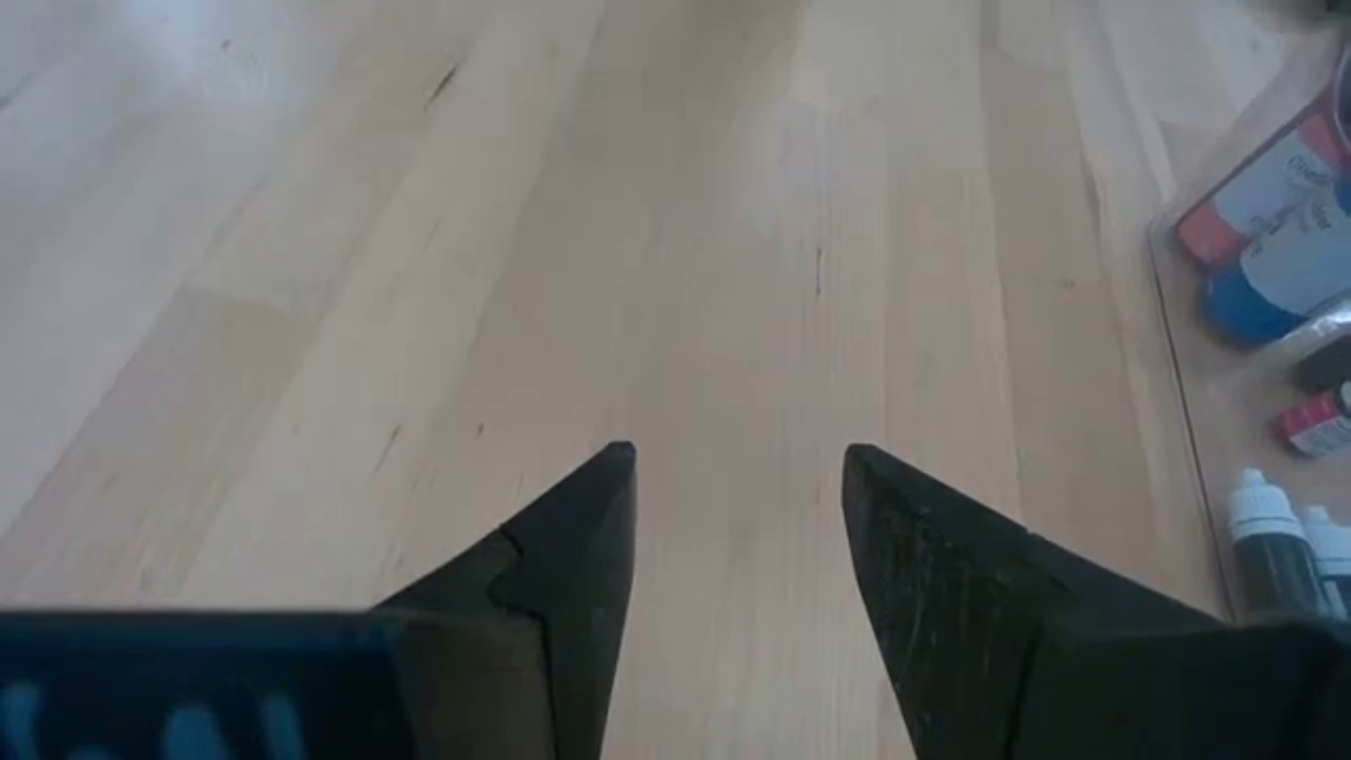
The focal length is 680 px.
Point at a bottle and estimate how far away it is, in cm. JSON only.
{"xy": [1288, 275], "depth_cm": 23.2}
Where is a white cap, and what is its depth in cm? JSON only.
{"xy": [1259, 503], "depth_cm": 20.8}
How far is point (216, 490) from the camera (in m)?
0.19
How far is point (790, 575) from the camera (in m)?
0.20
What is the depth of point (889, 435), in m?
0.23
